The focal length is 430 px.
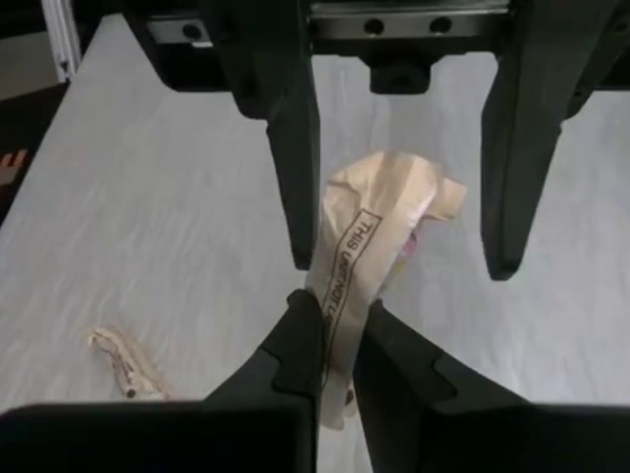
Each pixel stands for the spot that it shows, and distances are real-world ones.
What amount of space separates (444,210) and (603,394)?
0.175m

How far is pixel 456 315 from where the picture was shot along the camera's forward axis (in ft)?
0.762

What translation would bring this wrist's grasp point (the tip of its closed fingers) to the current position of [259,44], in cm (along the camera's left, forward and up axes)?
(2.1, 0.4, 7.0)

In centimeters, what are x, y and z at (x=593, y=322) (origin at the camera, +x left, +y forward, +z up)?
(-14.2, 22.1, -4.4)

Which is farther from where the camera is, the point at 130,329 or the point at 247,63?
the point at 130,329

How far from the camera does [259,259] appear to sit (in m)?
0.267

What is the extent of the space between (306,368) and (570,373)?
0.194m

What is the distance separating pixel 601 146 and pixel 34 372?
0.379 meters

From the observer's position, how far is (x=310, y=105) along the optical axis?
0.115 m

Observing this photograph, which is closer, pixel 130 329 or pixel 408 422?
pixel 408 422

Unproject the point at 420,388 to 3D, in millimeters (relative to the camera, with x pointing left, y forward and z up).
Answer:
(-15, 63, -22)

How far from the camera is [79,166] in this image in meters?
0.339

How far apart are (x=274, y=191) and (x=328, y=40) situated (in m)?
0.168

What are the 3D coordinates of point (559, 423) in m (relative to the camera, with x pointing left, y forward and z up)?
(-0.020, 0.036, -0.016)

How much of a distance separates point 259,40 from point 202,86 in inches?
2.05

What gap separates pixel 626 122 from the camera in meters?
0.290

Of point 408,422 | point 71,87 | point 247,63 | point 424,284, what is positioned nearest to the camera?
point 408,422

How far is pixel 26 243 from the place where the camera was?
29.9 centimetres

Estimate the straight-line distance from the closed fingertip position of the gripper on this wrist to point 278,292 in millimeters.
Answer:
147

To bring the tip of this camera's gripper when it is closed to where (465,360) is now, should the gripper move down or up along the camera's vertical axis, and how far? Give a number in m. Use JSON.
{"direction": "down", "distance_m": 0.044}

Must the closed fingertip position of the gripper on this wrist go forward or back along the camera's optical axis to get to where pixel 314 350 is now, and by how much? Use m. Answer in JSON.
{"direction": "back", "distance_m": 0.035}

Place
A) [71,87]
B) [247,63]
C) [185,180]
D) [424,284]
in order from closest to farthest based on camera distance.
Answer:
[247,63], [424,284], [185,180], [71,87]

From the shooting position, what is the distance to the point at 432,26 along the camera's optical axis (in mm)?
128

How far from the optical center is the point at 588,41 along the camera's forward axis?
0.340 ft

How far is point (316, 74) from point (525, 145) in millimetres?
289

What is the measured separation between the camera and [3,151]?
1.743 metres
